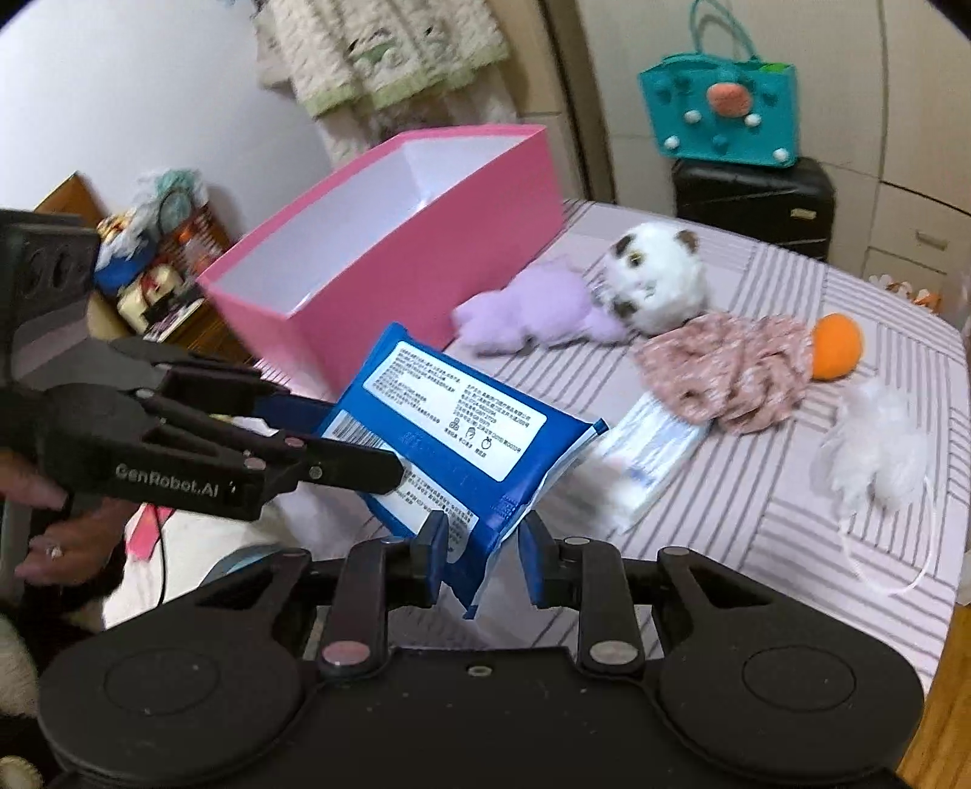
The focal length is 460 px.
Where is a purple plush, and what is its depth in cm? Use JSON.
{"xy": [547, 305], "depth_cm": 30.2}
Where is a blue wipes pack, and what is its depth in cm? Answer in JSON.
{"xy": [480, 448], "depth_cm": 16.1}
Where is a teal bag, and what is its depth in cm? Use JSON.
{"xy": [713, 108], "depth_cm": 58.6}
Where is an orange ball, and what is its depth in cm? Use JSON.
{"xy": [837, 338], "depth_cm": 21.7}
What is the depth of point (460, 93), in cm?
101.2
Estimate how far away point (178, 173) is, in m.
0.955
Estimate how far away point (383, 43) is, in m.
0.725
